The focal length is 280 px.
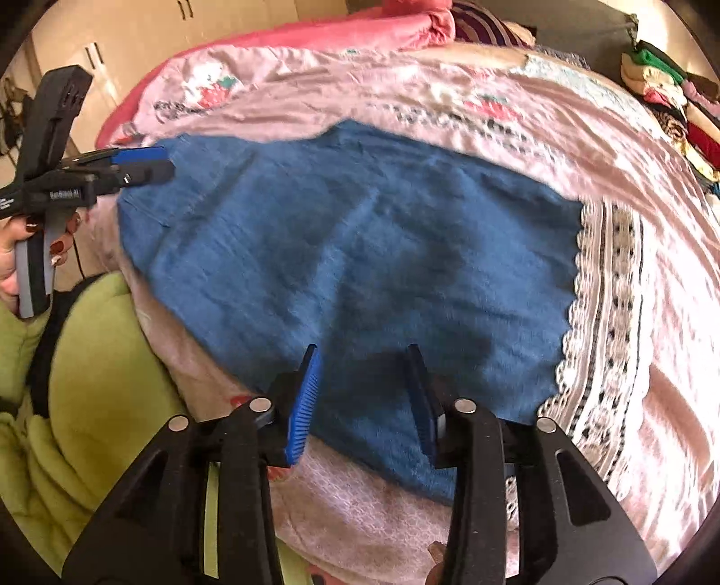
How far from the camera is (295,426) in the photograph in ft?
0.240

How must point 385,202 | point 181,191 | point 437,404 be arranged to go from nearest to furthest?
point 437,404
point 385,202
point 181,191

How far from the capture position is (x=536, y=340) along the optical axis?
0.386 feet

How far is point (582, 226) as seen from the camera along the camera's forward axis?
0.144m

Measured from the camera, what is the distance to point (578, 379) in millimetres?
102

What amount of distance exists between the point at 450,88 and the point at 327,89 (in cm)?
19.0

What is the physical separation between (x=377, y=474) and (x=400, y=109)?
13.87 inches

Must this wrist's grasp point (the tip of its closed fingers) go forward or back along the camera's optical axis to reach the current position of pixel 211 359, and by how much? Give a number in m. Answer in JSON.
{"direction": "forward", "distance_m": 0.021}

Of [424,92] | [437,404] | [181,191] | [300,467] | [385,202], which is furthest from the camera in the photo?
[424,92]

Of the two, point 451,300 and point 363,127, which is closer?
point 451,300

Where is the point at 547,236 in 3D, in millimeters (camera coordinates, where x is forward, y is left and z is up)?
(147, -122, 33)

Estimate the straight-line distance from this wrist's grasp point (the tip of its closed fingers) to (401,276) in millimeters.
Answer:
50

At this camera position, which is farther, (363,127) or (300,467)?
(363,127)

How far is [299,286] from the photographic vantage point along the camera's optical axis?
0.482 feet

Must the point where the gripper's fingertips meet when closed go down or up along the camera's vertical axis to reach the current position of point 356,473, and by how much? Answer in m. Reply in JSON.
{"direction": "down", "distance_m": 0.053}

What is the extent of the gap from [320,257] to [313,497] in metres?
0.133

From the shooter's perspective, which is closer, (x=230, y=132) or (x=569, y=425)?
(x=569, y=425)

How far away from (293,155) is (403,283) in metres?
0.169

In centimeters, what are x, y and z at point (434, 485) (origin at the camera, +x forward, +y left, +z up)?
(9.6, -3.3, -8.7)

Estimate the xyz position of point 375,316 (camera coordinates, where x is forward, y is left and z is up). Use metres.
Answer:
(0.137, -0.008, -0.014)

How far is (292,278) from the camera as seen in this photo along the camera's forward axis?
0.496 feet

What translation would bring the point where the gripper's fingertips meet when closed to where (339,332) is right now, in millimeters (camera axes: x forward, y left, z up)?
(6, 11, 14)

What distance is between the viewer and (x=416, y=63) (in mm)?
431

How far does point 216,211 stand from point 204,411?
0.154 meters

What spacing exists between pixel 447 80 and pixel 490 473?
20.05 inches

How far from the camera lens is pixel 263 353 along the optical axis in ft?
0.432

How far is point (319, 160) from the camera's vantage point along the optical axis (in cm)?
21.9
